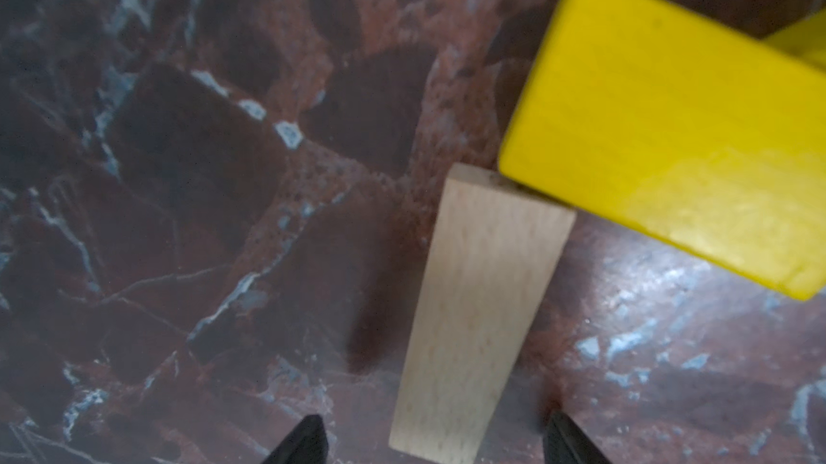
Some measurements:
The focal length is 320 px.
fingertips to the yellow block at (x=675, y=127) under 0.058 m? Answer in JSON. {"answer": false}
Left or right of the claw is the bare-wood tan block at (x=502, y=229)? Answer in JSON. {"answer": "right"}
